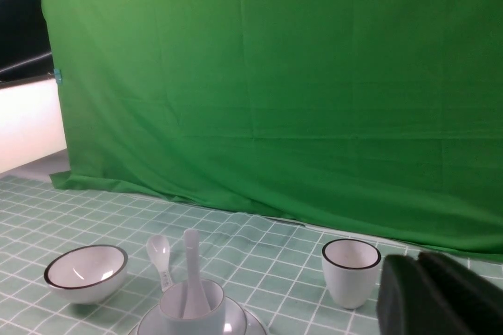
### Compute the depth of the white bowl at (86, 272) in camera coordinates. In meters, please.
About 0.630 m

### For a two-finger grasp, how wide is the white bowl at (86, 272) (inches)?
About 4.5 in

